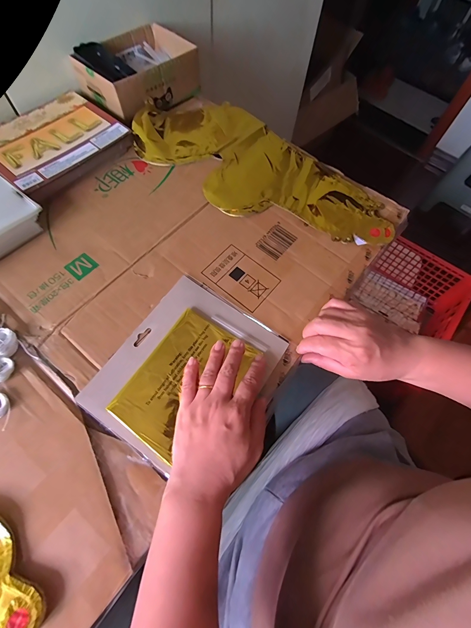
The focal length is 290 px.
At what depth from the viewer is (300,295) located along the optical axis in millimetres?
393

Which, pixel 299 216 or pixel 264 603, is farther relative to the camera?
pixel 299 216

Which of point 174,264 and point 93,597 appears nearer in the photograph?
point 93,597

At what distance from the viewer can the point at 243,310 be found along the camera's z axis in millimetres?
377

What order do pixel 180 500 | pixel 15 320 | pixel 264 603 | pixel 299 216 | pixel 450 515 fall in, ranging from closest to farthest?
pixel 450 515 → pixel 180 500 → pixel 264 603 → pixel 15 320 → pixel 299 216

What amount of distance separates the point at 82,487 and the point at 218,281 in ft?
0.890

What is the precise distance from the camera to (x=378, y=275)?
893 mm

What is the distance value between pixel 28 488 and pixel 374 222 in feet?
1.784

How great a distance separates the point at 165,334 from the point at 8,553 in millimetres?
243

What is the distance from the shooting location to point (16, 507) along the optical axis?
276mm

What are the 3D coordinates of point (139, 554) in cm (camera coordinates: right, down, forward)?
(-8.9, 22.4, 27.0)

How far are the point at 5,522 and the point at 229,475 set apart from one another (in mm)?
213

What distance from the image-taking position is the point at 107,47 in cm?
52.8

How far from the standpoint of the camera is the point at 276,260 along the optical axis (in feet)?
1.366

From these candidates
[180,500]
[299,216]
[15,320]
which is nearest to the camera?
[180,500]

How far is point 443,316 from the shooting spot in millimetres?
785

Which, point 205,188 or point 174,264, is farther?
point 205,188

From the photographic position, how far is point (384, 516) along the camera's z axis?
0.906 feet

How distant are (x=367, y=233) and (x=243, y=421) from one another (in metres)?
0.336

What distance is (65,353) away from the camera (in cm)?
34.1

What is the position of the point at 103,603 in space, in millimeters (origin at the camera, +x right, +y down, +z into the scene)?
(-116, 253, 254)

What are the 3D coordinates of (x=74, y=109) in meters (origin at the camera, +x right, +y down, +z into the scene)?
(-0.277, -0.351, 0.499)

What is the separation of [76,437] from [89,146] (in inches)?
16.80
